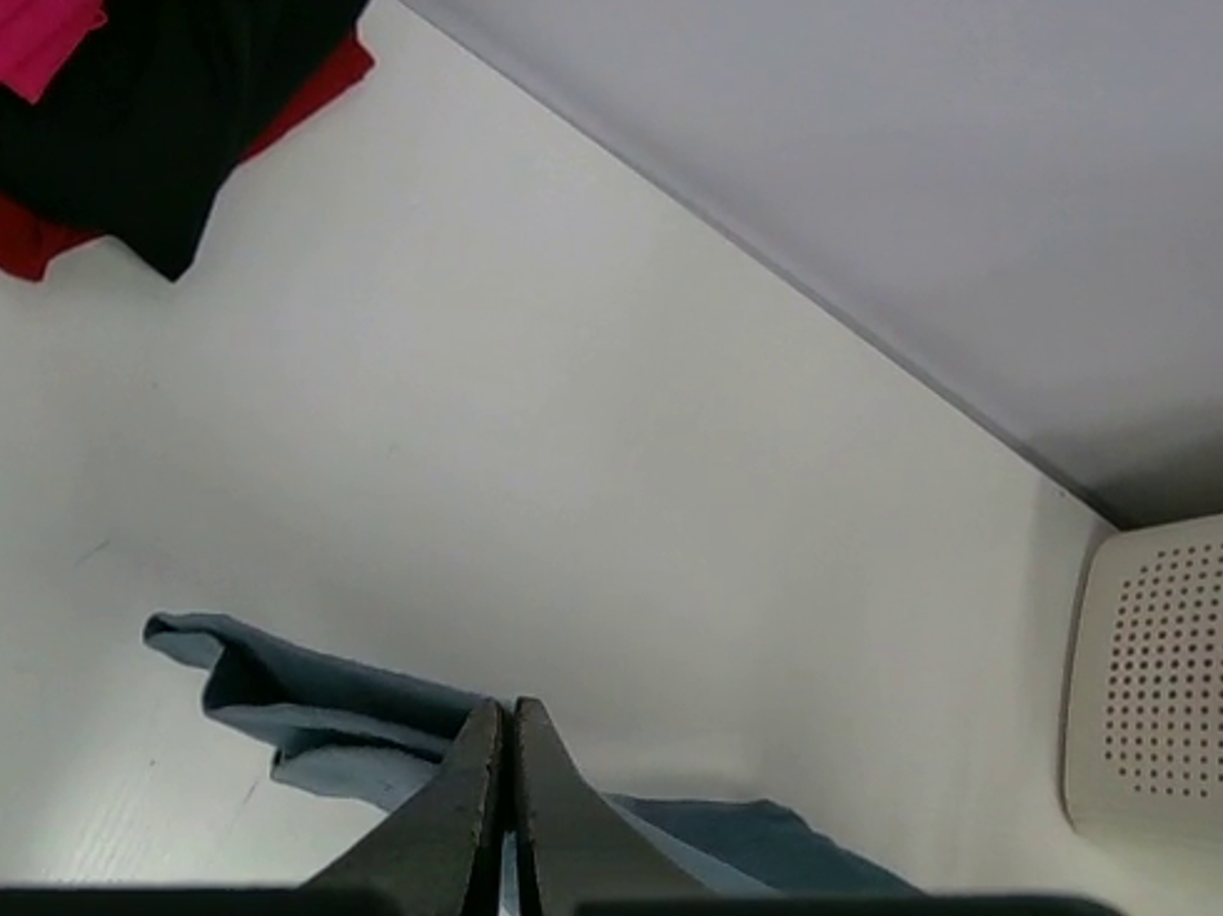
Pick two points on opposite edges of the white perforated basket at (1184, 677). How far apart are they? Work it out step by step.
True size ≈ 23.5 cm
Edges: (1185, 525), (1185, 874)
Size in pixels = 874 - 525 = 349 px
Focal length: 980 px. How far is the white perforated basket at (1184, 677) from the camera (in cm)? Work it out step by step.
Distance = focal length × true size / size in pixels = 980 × 23.5 / 349 = 66.0 cm
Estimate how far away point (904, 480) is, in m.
0.65
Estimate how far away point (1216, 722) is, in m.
0.60
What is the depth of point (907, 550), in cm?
64.2
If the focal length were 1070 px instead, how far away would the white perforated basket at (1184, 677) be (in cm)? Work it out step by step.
Distance = focal length × true size / size in pixels = 1070 × 23.5 / 349 = 72.0 cm
